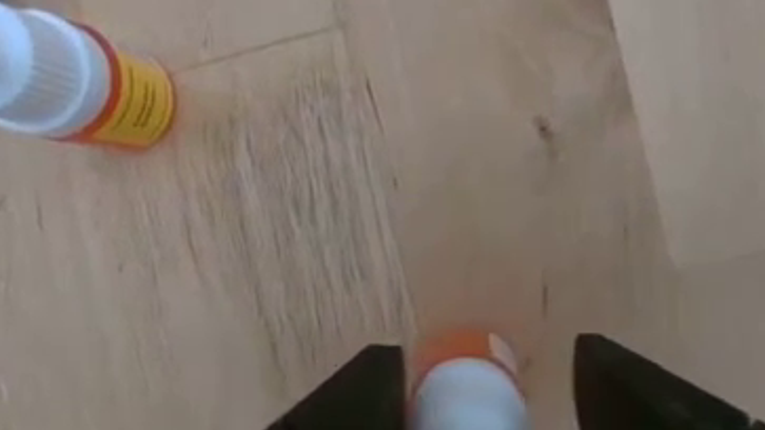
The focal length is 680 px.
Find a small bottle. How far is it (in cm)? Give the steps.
Pixel: (26, 68)
Edges: (26, 132), (55, 18)
Size in pixels = √((55 − 26)² + (132 − 18)²) = 118 px
True size ≈ 1.6 cm
Depth = focal length × true size / size in pixels = 680 × 1.6 / 118 = 9.2 cm
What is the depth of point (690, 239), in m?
0.120
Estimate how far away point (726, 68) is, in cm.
11.8
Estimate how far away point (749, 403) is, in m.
0.121
